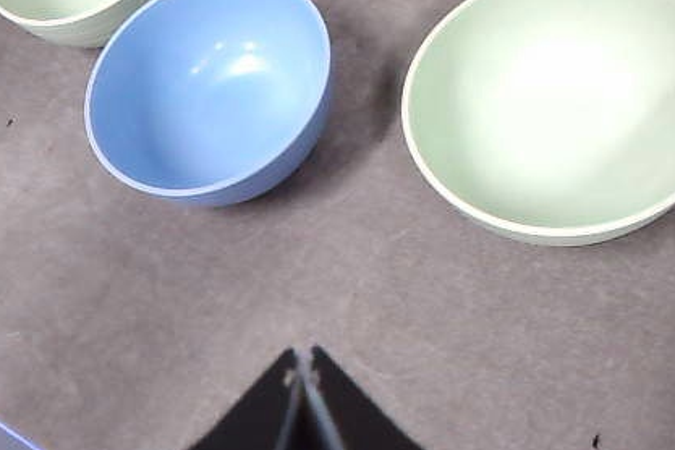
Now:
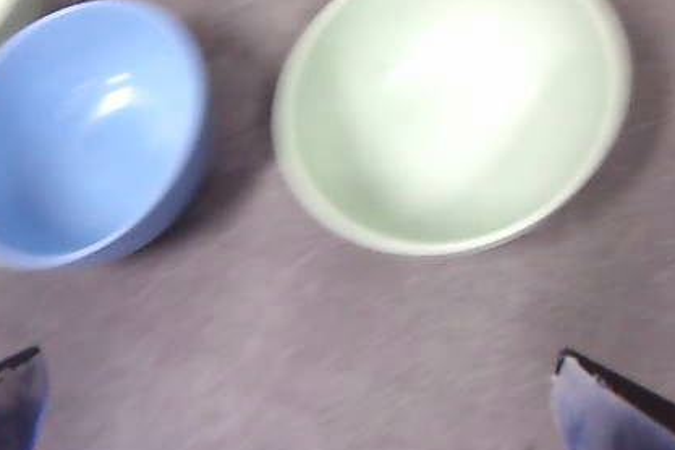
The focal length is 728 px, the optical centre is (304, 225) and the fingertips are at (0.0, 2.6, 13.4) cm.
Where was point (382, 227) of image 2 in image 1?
[482, 207]
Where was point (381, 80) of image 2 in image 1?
[496, 80]
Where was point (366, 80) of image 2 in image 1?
[482, 78]
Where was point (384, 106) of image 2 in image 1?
[496, 104]
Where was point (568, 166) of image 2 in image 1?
[670, 182]
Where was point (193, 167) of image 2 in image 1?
[309, 132]
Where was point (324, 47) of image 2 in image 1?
[450, 41]
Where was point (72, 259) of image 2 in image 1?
[187, 195]
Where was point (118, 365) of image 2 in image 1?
[214, 301]
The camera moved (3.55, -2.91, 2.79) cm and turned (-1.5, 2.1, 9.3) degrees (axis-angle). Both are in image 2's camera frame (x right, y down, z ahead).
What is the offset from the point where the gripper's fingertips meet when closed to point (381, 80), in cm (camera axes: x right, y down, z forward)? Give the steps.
Match in image 1: (496, 80)
Lens distortion: small
Without the rotation = (496, 80) rotated by (1.5, -2.1, -9.3) degrees = (442, 34)
Parallax in x = 442 - 381 = 61 px
Pixels from centre = 442 - 304 = 138 px
Depth = (focal length × move right - pixels from centre × move ahead) / parallax = (728 × 3.55 - 138 × 2.79) / 61 = (2584.4 - 385.02) / 61 = 2199.38 / 61 = 36.1 cm
Right of the camera = (x - centre x) × depth / focal length = (381 - 304) × 36.1 / 728 = 3.8 cm
Down from the camera = (y - centre y) × depth / focal length = (80 - 225) × 36.1 / 728 = -7.2 cm
Offset = (right, down, depth) - fingertips = (3.8, -7.2, 36.1) - (0.0, 2.6, 13.4) = (3.8, -9.8, 22.7) cm
Would closing now pinch that exact spot? no
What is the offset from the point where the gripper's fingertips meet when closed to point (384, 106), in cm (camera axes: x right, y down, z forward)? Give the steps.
Match in image 1: (496, 104)
Lens distortion: small
Without the rotation = (496, 104) rotated by (1.5, -2.1, -9.3) degrees = (445, 58)
Parallax in x = 445 - 384 = 61 px
Pixels from centre = 445 - 304 = 141 px
Depth = (focal length × move right - pixels from centre × move ahead) / parallax = (728 × 3.55 - 141 × 2.79) / 61 = (2584.4 - 393.39) / 61 = 2191.01 / 61 = 35.9 cm
Right of the camera = (x - centre x) × depth / focal length = (384 - 304) × 35.9 / 728 = 3.9 cm
Down from the camera = (y - centre y) × depth / focal length = (106 - 225) × 35.9 / 728 = -5.9 cm
Offset = (right, down, depth) - fingertips = (3.9, -5.9, 35.9) - (0.0, 2.6, 13.4) = (3.9, -8.5, 22.5) cm
Would closing now pinch that exact spot? no
